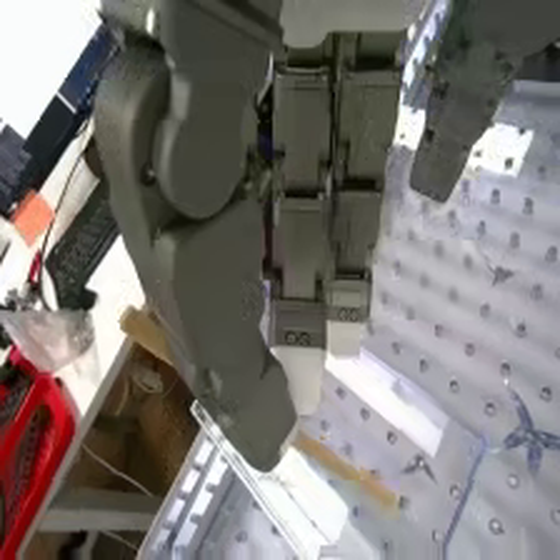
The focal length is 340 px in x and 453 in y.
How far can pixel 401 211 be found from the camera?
33.3 centimetres

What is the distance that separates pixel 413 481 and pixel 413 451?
0.016m

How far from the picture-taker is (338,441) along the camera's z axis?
0.932ft

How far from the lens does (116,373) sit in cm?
58.2

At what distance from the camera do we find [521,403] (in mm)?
234

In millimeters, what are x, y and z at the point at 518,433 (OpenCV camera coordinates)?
(159, 79, 229)

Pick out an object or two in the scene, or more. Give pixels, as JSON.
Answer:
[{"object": "thin tan chopstick", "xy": [348, 476]}]

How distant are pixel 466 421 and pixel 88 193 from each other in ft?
2.810

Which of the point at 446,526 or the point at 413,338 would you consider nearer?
the point at 446,526

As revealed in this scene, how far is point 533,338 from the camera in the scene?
24.2 centimetres

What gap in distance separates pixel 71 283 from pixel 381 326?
0.655 m

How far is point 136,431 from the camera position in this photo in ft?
4.785

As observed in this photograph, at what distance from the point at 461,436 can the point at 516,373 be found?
0.051m

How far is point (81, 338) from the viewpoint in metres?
0.615

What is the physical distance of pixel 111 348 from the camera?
0.584 m

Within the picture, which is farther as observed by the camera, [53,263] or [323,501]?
[53,263]

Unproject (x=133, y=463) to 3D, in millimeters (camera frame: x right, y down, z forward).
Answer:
(-618, 576, 1403)

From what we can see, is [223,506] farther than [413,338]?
Yes
